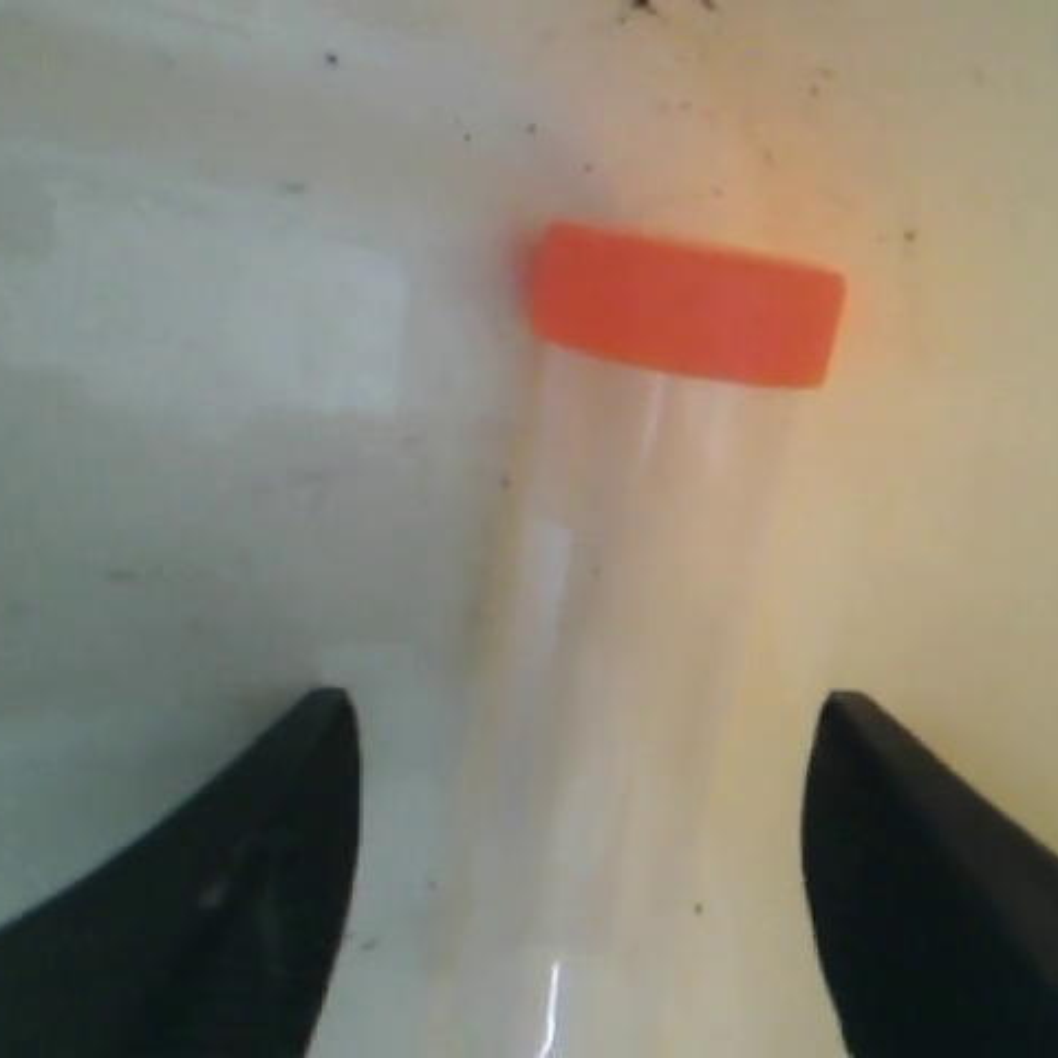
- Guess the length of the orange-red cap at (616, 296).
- Best guess, 3.6 centimeters.
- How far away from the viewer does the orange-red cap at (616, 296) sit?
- 12.1 centimeters or so.
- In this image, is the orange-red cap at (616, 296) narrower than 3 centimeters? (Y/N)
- Y
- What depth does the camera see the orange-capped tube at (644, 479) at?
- The camera is 13.8 centimeters from the orange-capped tube at (644, 479).
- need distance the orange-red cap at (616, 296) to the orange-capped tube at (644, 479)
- That's roughly 2.7 centimeters.
